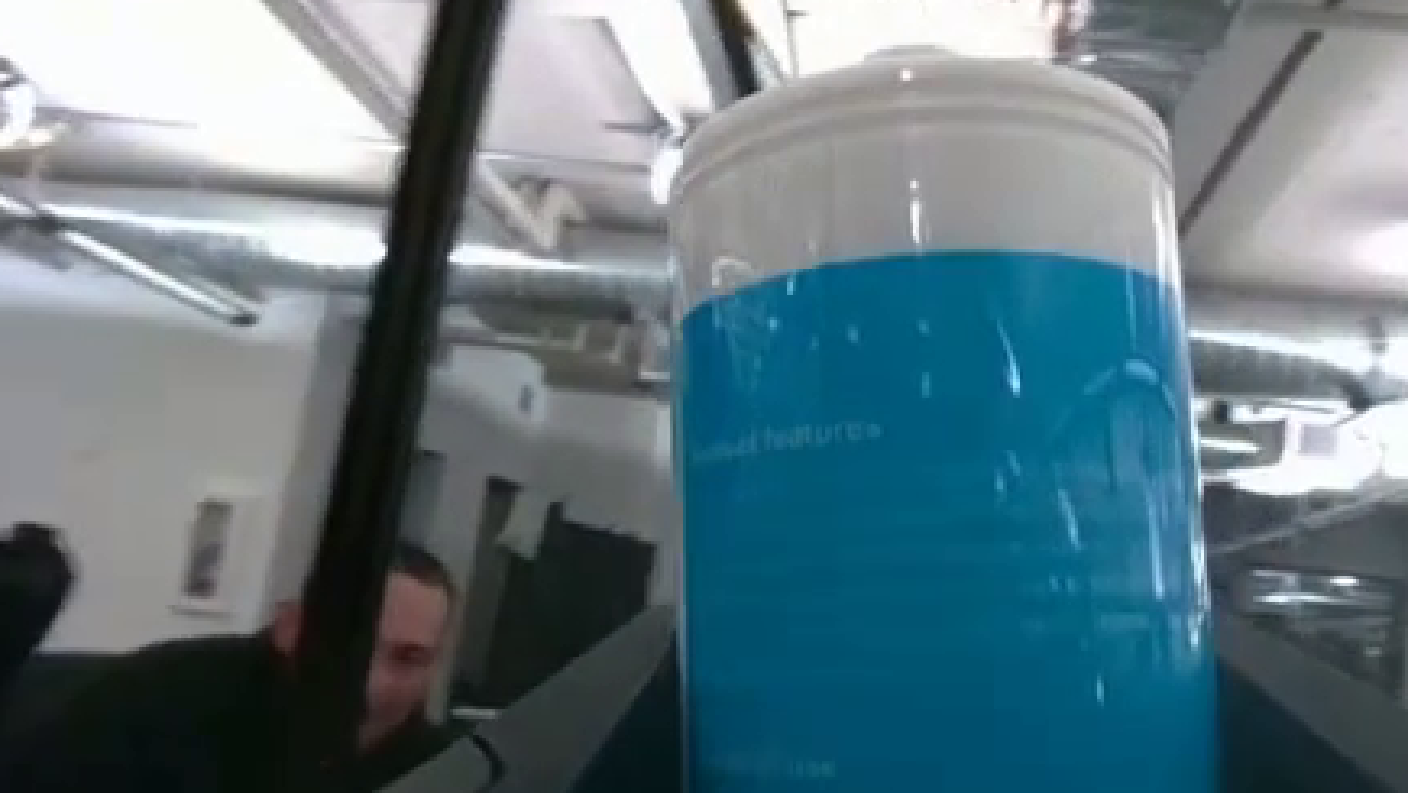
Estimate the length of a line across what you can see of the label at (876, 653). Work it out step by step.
Actual size ≈ 4.2 cm
Endpoints: (686, 658), (1201, 646)
Apparent size = √((1201 − 686)² + (658 − 646)²) = 515 px
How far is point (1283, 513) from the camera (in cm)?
531.7
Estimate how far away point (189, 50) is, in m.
3.738
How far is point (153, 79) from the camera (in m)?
3.961
